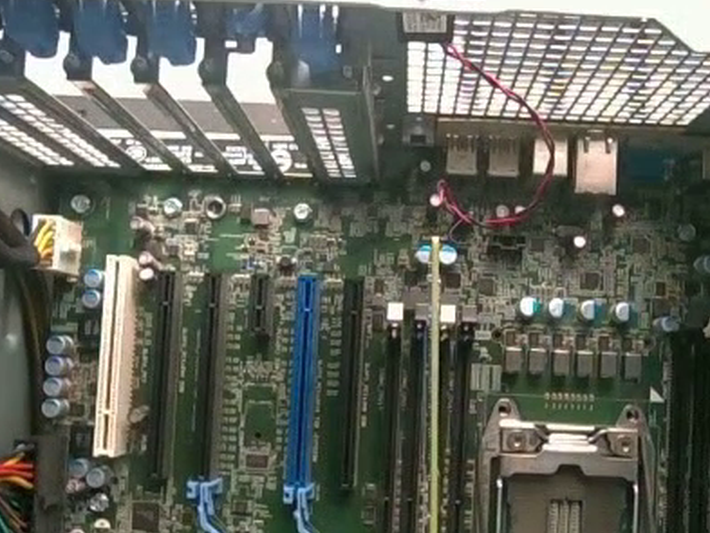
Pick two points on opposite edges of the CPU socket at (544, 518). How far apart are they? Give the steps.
Real span: about 6.9 cm
Endpoints: (480, 515), (642, 524)
Span in the image = sqrt((642 - 480)^2 + (524 - 515)^2) = 162 px
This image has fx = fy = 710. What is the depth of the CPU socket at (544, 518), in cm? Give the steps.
Depth = focal length * real span / span in the image = 710 * 6.9 / 162 = 30.2 cm
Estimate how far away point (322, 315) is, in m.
0.31
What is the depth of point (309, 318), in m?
0.30
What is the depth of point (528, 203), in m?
0.31
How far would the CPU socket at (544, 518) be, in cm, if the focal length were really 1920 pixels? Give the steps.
Depth = focal length * real span / span in the image = 1920 * 6.9 / 162 = 81.8 cm
